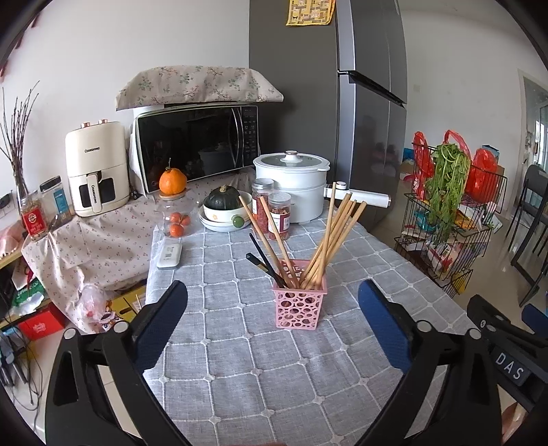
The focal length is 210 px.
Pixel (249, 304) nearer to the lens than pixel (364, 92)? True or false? true
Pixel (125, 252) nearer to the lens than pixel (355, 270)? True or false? false
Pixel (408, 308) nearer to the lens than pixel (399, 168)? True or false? true
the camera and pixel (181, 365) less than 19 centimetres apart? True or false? false
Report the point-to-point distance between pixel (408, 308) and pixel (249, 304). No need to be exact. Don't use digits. thirty-one centimetres
